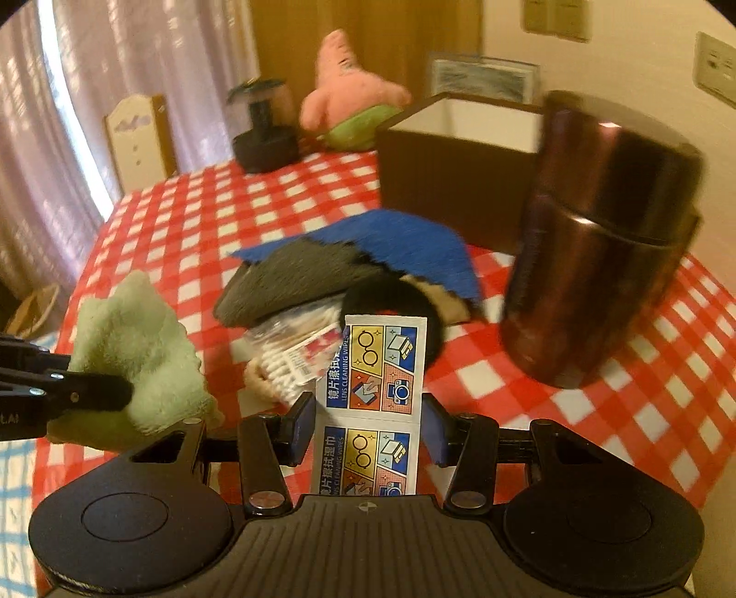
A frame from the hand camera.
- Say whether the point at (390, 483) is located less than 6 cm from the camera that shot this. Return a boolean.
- false
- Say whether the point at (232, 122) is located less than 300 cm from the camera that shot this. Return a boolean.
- true
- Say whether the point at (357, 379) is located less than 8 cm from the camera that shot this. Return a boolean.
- false
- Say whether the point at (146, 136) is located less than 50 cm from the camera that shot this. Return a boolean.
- false
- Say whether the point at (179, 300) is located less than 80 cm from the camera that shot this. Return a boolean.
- true
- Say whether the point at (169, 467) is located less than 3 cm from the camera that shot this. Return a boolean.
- false
